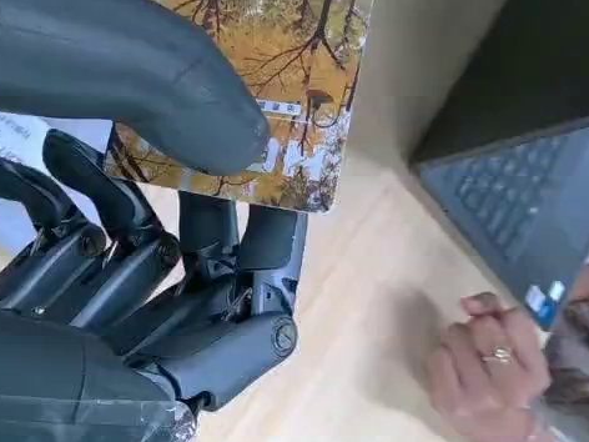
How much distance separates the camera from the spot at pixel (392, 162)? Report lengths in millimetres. 380
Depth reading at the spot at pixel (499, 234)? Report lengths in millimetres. 442
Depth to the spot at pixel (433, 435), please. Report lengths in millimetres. 466
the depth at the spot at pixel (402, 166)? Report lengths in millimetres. 388
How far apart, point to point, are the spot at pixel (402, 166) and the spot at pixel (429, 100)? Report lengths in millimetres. 52
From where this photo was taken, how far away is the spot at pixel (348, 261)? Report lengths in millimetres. 371
